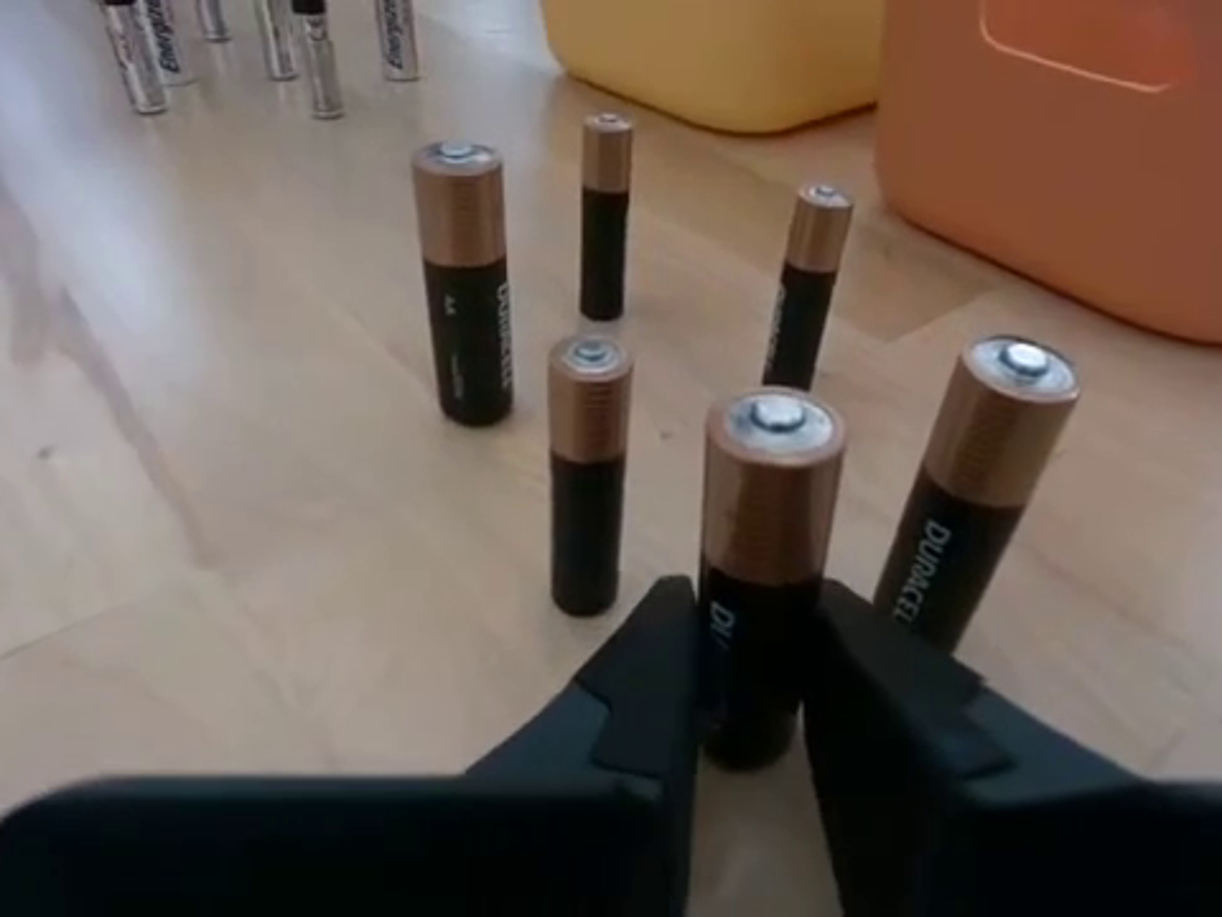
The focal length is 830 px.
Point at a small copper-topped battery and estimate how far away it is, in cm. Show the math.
Pixel: (609, 131)
Endpoints: (608, 113), (608, 192)
Apparent span = 192 - 113 = 79 px
Actual span ≈ 1.5 cm
Distance = focal length · actual span / apparent span = 830 · 1.5 / 79 = 15.8 cm
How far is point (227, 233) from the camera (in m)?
0.205
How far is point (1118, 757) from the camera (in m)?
0.110
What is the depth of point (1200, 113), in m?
0.162
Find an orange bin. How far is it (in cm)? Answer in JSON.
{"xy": [1182, 154], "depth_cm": 16.8}
